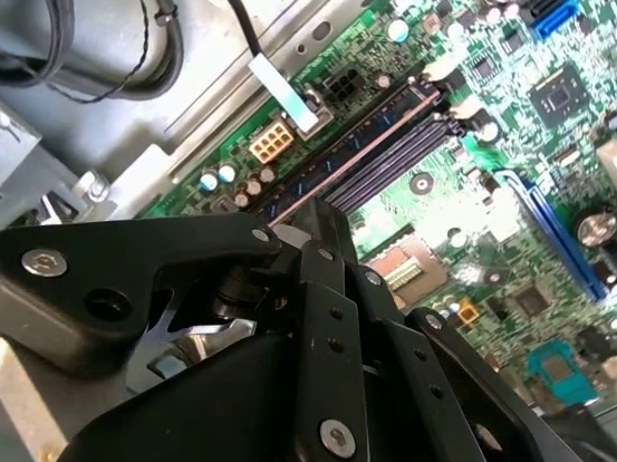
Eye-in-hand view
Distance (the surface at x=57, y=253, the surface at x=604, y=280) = 270 millimetres.
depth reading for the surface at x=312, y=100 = 192 millimetres.
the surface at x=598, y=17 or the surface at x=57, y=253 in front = The surface at x=57, y=253.
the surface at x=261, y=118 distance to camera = 203 millimetres.
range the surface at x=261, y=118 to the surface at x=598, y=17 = 152 millimetres.
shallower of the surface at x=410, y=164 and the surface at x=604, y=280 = The surface at x=410, y=164.
